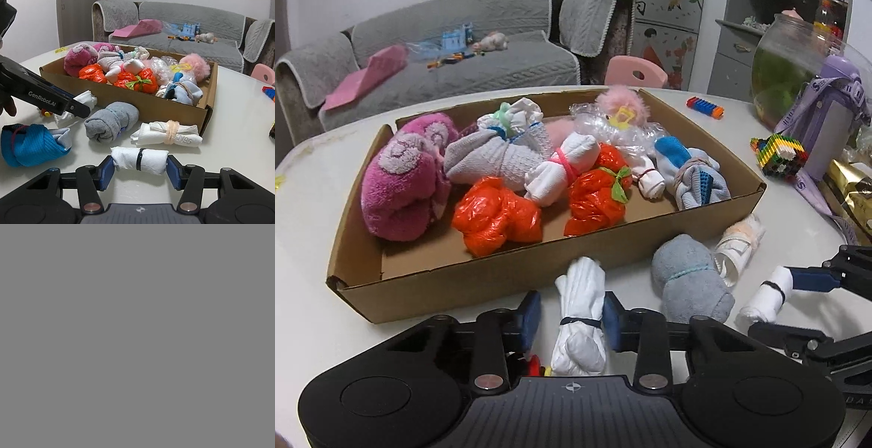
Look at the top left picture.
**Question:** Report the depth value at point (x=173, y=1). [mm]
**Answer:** I'd estimate 1499 millimeters.

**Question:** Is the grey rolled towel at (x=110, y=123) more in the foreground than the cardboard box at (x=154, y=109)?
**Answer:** yes

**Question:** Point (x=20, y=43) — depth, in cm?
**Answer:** Roughly 114.6 centimeters.

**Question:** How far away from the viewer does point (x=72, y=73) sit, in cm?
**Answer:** 33.4 centimeters.

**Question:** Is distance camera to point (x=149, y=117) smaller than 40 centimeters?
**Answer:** yes

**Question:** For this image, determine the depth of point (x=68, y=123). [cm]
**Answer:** About 22.0 centimeters from the camera.

